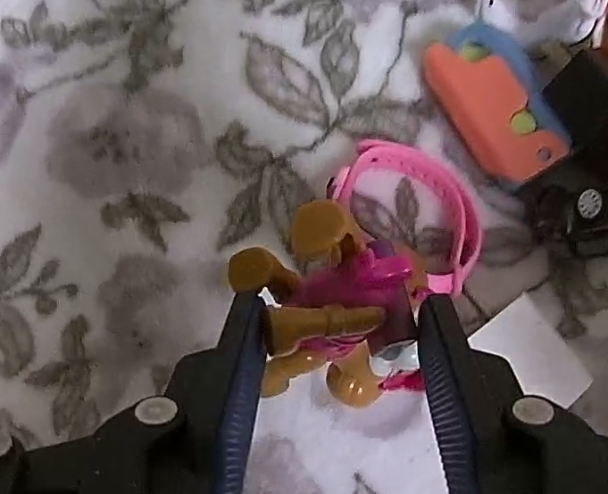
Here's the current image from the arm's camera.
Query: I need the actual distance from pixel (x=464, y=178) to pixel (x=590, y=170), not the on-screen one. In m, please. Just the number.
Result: 0.05
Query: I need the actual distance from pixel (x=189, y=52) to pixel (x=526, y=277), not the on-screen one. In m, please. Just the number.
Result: 0.18
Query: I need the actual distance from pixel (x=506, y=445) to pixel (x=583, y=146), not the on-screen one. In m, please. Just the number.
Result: 0.15
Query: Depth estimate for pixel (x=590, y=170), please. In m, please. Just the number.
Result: 0.19
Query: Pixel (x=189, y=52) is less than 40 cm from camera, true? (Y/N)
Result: Y
